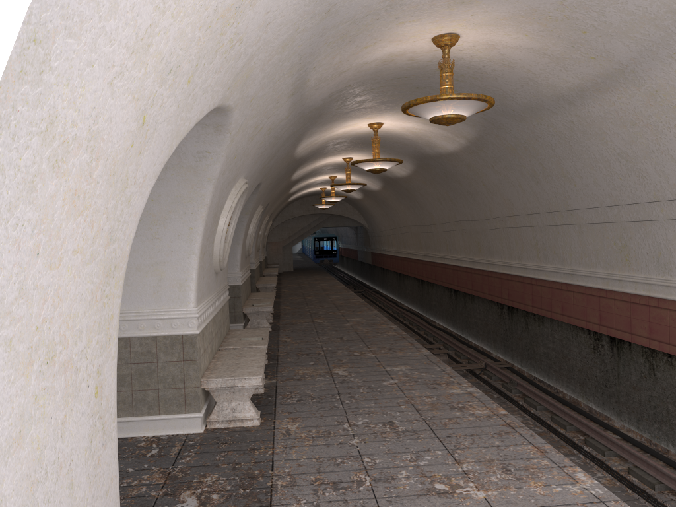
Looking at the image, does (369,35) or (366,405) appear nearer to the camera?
(369,35)

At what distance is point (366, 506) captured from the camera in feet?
13.3

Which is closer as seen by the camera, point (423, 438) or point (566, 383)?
point (423, 438)

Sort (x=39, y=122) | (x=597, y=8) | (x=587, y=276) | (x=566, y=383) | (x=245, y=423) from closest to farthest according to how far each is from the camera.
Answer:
(x=39, y=122) < (x=597, y=8) < (x=245, y=423) < (x=587, y=276) < (x=566, y=383)

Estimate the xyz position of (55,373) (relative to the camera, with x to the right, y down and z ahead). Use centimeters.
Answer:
(-105, 45, 218)

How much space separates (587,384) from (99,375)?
8.61 metres

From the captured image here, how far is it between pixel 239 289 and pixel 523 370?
596 cm

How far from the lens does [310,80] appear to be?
20.1 ft

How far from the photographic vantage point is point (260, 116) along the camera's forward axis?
565cm

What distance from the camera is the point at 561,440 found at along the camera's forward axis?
27.3 feet

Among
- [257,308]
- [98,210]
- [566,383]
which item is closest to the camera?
[98,210]

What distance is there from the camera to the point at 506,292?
12504 millimetres

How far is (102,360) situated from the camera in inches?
108

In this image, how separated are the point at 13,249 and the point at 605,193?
7926 millimetres

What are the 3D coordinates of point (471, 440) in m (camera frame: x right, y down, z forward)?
(1.21, 1.69, 5.28)

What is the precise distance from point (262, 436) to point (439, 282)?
1293 centimetres

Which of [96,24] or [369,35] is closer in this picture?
[96,24]

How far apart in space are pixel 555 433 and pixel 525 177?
424 cm

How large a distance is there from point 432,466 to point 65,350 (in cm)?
335

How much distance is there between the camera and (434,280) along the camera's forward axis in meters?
18.5

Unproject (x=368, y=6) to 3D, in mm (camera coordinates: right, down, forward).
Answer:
(246, -2028, 4803)

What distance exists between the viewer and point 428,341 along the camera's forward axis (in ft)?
52.7

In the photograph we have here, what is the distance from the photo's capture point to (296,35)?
4.35 metres
